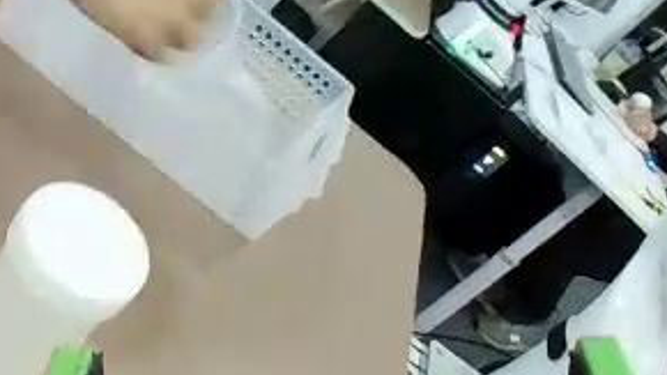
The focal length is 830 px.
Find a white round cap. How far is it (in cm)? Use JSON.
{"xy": [81, 254], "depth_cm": 27.7}
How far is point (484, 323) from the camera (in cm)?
251.8
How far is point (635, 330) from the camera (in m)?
0.751
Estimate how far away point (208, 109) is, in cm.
59.2
